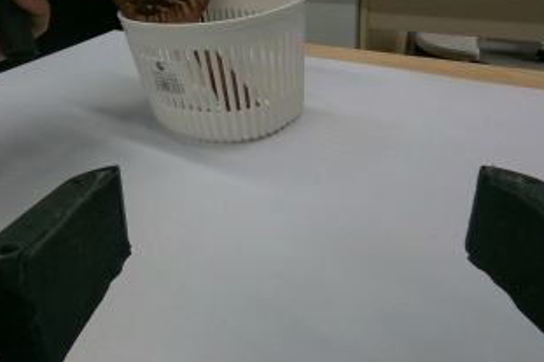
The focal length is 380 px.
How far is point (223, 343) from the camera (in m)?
0.176
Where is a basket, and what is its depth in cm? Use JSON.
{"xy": [214, 79], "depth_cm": 28.1}
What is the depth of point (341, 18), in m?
1.480
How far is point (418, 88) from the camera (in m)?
0.368
